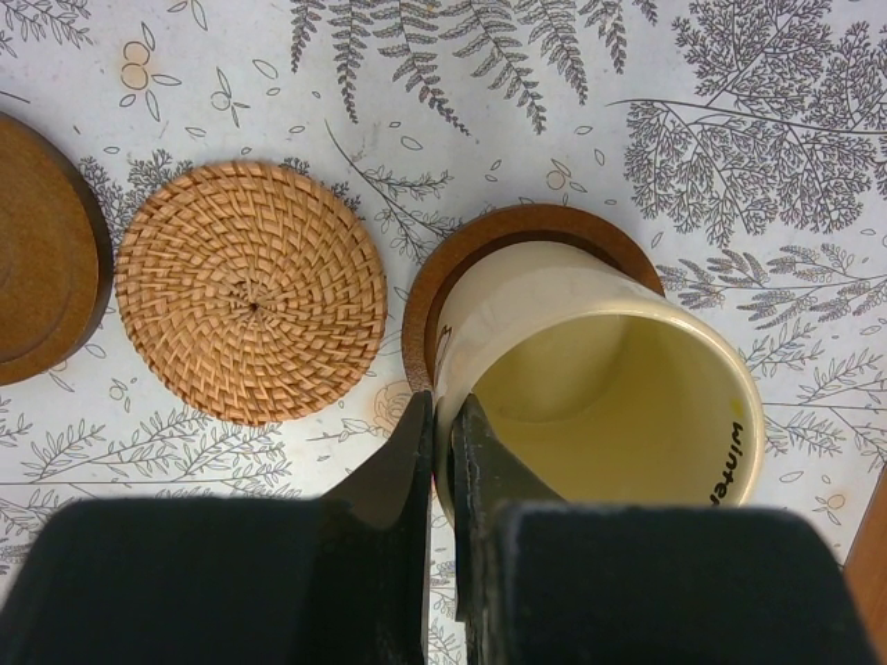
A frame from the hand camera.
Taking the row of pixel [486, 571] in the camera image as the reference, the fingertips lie above it.
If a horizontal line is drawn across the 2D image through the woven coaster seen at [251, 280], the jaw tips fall below it.
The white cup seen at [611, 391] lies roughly 0.094 m from the fingertips.
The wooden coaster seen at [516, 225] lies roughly 0.090 m from the fingertips.
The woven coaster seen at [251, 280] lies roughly 0.109 m from the fingertips.
